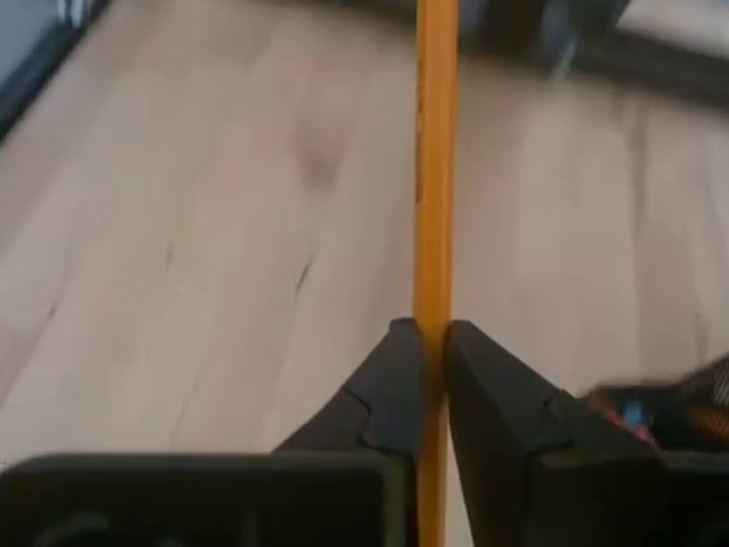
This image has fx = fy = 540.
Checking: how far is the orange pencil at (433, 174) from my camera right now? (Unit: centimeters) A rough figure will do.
10
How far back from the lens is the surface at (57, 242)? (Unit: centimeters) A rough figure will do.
35
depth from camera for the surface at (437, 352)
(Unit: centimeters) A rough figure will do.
10
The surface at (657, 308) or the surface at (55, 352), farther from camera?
surface at (657, 308)
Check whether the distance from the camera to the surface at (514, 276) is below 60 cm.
Yes.
